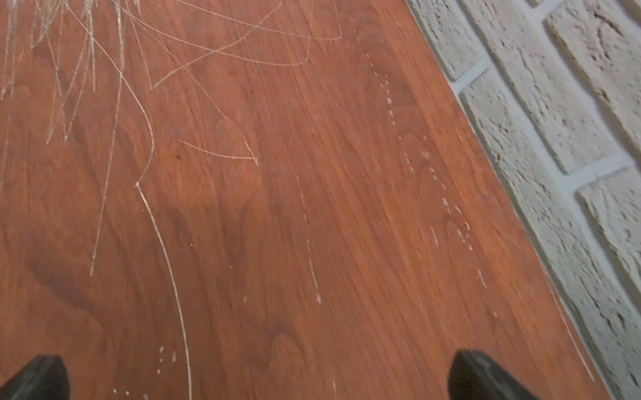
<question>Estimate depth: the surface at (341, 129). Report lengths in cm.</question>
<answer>26.4cm</answer>
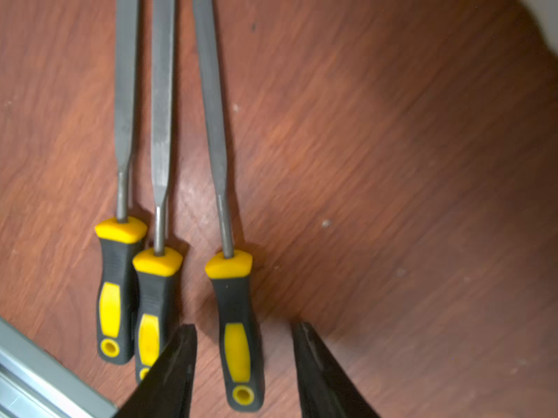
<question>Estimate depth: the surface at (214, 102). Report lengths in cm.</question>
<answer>7.3cm</answer>
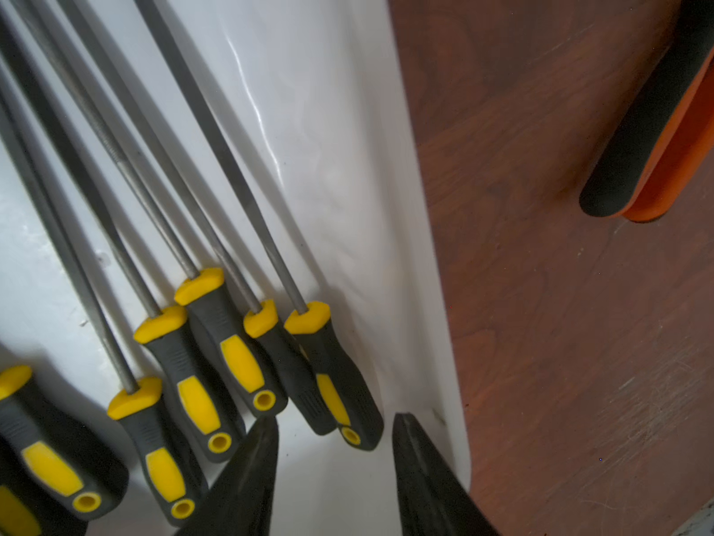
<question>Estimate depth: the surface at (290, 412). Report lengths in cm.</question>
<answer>13.6cm</answer>
